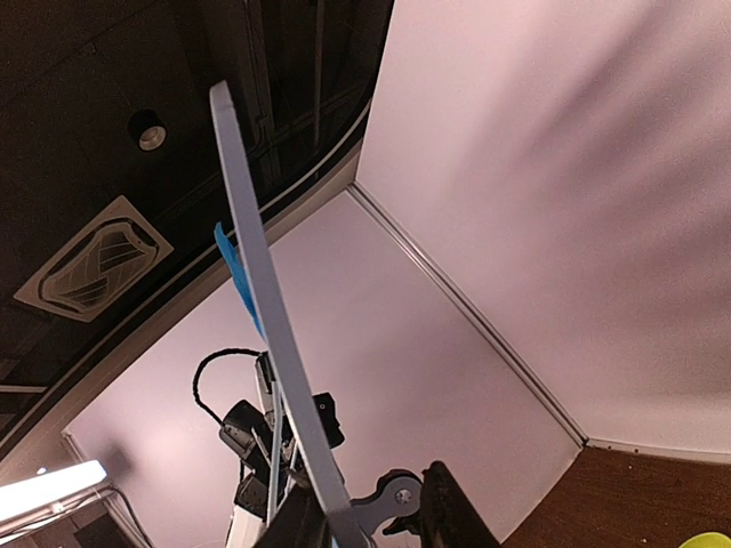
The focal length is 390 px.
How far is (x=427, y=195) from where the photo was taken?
0.790 m

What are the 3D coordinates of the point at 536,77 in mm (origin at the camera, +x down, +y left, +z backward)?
(-232, -197, -395)

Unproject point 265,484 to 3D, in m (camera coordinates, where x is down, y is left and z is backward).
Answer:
(0.291, 0.144, -0.461)

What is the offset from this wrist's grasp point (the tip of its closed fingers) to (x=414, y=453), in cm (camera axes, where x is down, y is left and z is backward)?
(37.3, -9.8, -74.5)

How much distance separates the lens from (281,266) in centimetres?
92.1

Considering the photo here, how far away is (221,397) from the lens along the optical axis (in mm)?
823

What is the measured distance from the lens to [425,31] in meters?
0.476

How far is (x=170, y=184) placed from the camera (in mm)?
2555

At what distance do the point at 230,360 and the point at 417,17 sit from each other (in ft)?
2.588

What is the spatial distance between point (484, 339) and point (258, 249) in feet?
3.060

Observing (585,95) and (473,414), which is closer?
(585,95)

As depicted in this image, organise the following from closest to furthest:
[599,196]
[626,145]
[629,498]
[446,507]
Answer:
[446,507] → [626,145] → [599,196] → [629,498]

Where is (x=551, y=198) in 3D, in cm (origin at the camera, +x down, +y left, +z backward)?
(-10.6, -26.0, -51.5)

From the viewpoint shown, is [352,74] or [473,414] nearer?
[473,414]

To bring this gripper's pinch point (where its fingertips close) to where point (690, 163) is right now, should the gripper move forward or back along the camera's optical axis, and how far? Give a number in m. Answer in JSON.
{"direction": "forward", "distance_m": 0.207}

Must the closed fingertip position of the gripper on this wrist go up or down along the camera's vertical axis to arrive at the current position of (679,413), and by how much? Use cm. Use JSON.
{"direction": "down", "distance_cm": 20.5}

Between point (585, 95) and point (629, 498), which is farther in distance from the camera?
point (629, 498)

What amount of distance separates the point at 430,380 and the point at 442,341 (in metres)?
0.100

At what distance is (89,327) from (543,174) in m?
2.945

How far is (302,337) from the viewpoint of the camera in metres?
0.881

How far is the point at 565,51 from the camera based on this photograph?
341 mm

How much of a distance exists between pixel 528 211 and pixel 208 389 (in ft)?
2.527

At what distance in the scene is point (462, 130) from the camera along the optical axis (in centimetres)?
57.3

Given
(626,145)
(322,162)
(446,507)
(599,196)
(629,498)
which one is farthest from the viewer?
(322,162)

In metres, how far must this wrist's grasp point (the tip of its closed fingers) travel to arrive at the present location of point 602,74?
0.427

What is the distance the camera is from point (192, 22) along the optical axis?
1.777 metres

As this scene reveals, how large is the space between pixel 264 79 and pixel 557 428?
258.6cm
